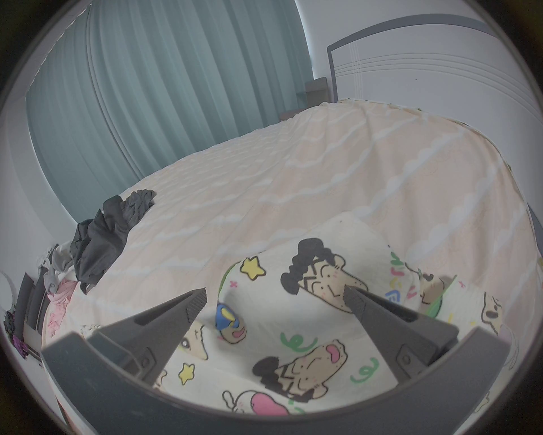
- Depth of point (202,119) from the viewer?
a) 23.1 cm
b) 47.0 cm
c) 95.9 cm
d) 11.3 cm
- c)
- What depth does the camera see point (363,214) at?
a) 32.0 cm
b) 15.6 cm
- b)
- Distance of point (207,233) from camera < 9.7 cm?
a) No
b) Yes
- a)
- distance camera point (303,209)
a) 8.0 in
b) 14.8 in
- a)
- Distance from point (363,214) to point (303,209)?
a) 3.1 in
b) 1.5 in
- a)
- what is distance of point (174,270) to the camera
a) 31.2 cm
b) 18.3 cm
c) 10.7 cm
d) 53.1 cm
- b)
